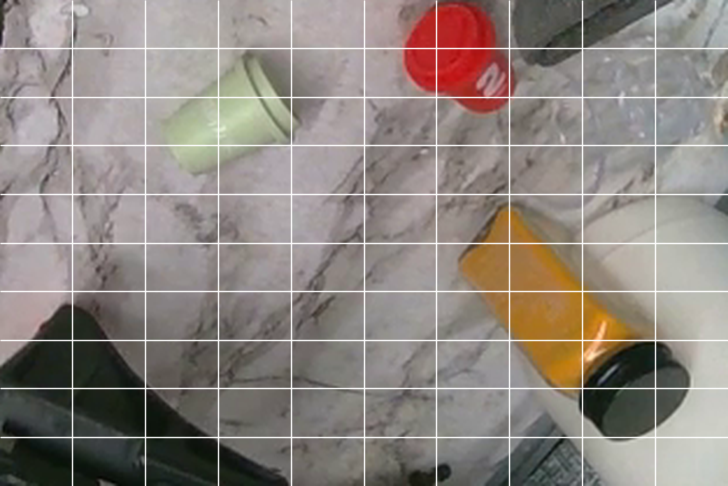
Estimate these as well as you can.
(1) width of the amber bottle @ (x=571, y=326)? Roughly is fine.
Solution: 4 centimeters.
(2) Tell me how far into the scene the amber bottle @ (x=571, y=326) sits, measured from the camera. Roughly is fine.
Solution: 37 centimeters.
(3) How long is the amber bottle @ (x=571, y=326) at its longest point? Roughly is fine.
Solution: 11 centimeters.
